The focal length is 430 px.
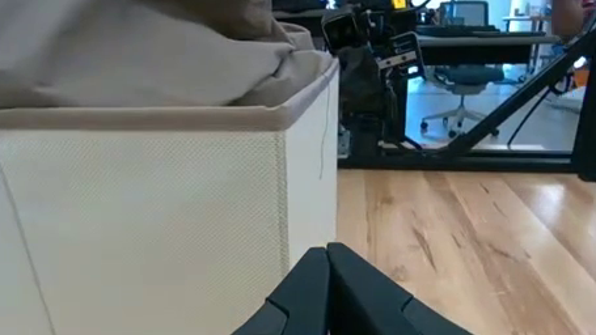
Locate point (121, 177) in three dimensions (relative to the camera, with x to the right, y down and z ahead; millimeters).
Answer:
(-84, 5, 200)

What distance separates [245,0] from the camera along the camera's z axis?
11.35 inches

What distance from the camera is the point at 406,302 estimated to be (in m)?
0.071

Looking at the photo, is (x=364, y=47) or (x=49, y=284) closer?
(x=49, y=284)

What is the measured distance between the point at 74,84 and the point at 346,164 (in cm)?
58.9

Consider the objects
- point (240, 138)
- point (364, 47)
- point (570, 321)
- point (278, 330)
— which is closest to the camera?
point (278, 330)

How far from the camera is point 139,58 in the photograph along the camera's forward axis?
0.230 metres

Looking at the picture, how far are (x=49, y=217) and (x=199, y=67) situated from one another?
11.3 cm

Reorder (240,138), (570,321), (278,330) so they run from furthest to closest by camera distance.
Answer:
1. (570,321)
2. (240,138)
3. (278,330)

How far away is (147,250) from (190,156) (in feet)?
0.191

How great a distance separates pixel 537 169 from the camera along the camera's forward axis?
0.736m

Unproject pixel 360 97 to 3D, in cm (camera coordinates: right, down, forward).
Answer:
(10.1, -11.2, 69.3)

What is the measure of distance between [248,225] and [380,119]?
56.9cm

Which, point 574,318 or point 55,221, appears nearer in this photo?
point 55,221

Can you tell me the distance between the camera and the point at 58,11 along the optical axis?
210 mm

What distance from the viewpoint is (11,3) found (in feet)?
0.684

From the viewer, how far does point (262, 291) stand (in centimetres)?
21.1

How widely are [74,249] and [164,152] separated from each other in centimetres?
8.0

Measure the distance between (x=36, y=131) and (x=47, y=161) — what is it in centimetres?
1.5

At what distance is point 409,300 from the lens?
7.3 centimetres

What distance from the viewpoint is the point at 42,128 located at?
19.8 cm

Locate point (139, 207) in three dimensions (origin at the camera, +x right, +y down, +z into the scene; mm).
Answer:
(-77, 20, 204)

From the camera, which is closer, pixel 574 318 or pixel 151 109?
pixel 151 109
